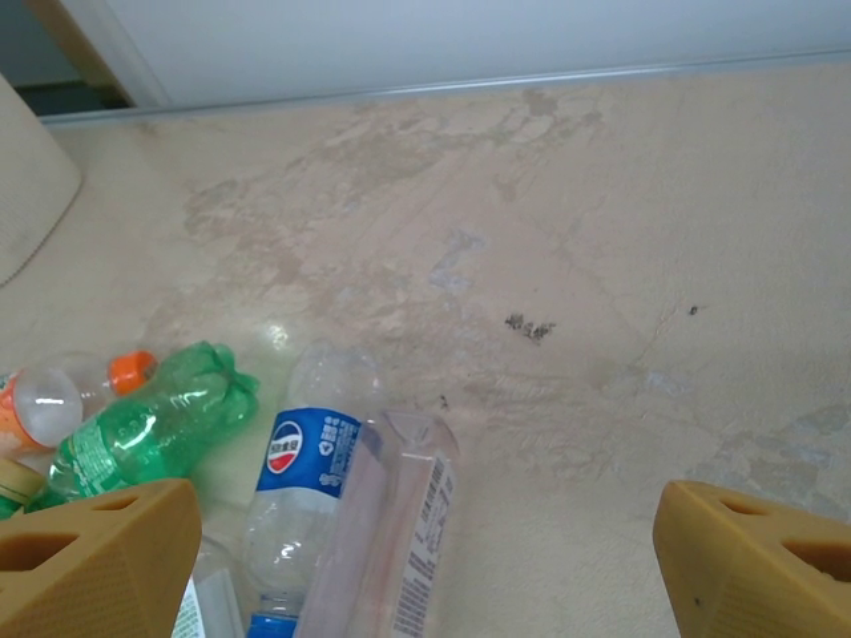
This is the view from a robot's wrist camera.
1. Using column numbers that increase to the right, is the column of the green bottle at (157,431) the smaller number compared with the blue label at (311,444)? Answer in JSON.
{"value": "yes"}
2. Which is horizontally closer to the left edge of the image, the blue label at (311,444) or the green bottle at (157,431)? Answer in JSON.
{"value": "the green bottle"}
